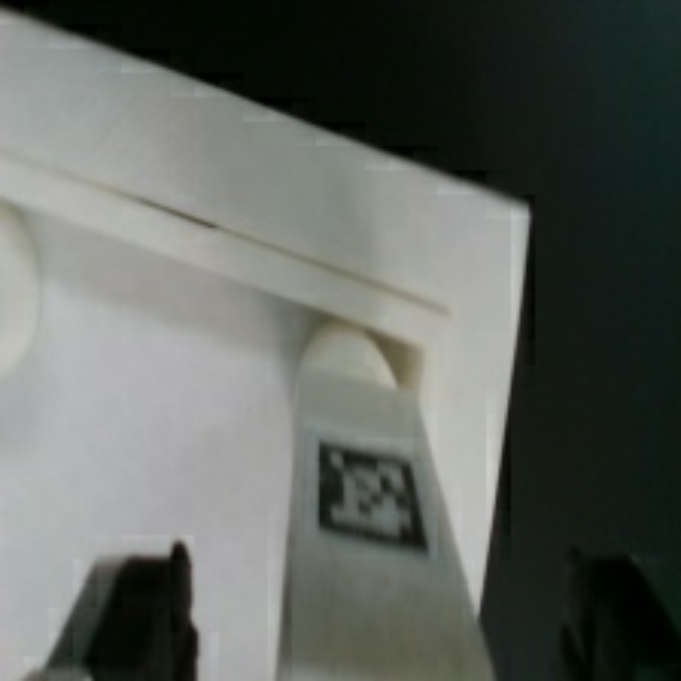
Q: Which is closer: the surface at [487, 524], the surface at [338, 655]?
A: surface at [338, 655]
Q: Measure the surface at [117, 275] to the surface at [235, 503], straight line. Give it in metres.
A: 0.056
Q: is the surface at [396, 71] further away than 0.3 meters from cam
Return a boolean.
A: false
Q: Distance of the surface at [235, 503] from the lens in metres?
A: 0.162
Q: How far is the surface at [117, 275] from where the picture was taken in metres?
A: 0.152
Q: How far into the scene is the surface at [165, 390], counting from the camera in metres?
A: 0.157
